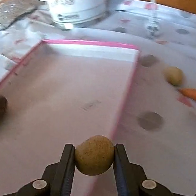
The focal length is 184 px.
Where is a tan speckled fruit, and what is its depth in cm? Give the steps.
Pixel: (94, 154)
Edges: (74, 155), (113, 155)
Apparent span = 113 - 74 = 39 px
Physical span ≈ 2.4 cm
Distance = focal length × physical span / apparent span = 184 × 2.4 / 39 = 11.3 cm
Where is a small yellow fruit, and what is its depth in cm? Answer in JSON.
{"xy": [174, 75], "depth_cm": 23.9}
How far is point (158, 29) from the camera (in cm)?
33.9
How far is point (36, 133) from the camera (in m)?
0.22
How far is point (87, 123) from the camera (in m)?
0.22
